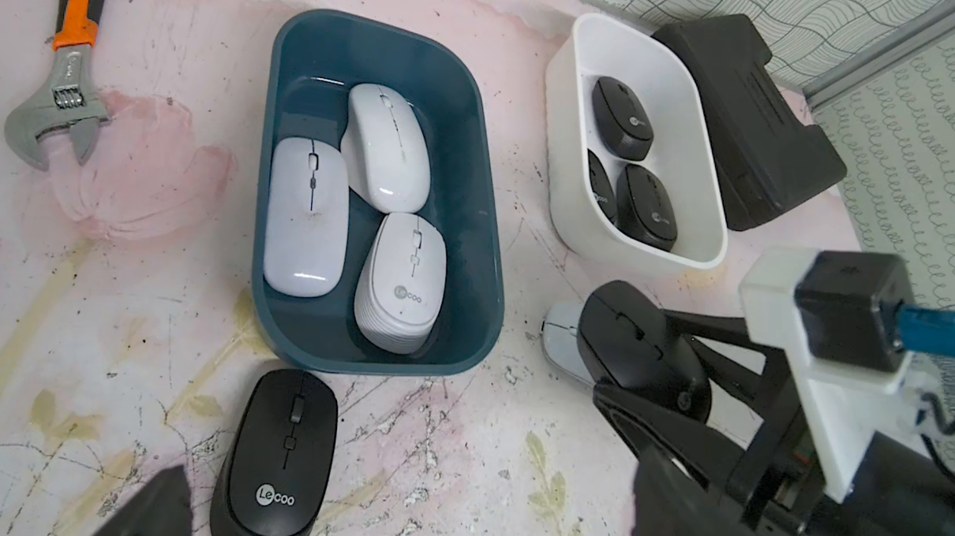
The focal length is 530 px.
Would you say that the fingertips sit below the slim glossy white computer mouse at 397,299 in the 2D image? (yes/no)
Yes.
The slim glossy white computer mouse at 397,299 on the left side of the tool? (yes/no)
yes
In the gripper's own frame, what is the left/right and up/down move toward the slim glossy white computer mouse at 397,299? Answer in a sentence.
It's 1.2cm left and 13.2cm down.
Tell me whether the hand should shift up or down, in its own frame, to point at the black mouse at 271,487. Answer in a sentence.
Move down.
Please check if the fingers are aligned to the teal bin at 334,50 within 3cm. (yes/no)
no
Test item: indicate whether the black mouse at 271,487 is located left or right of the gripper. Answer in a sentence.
For the black mouse at 271,487, it's left.
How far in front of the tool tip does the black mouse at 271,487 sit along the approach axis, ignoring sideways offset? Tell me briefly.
Roughly 12.7cm ahead of the tips.
